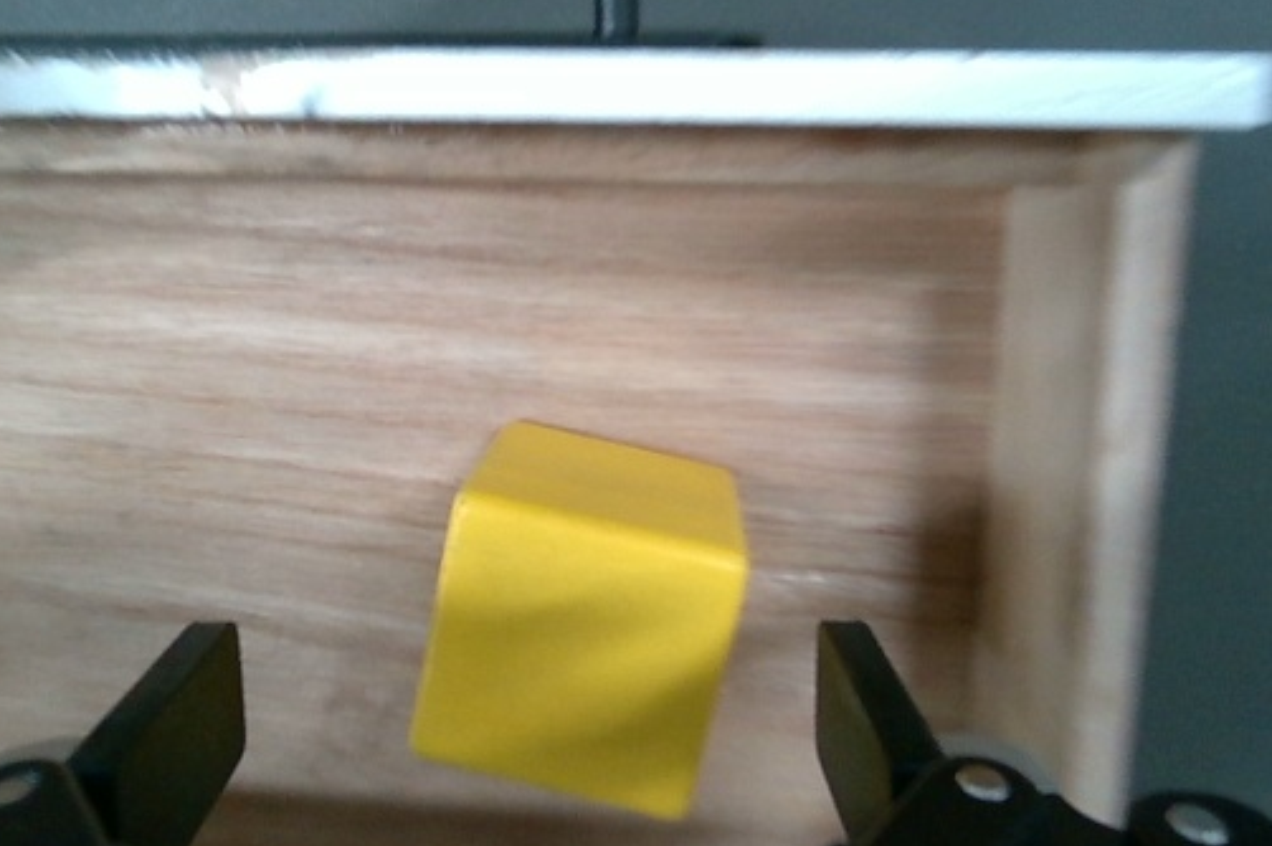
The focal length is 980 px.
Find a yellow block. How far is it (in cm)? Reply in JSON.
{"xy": [594, 578], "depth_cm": 16.0}
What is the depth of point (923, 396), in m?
0.206
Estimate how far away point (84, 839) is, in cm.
9.7
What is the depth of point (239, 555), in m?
0.229
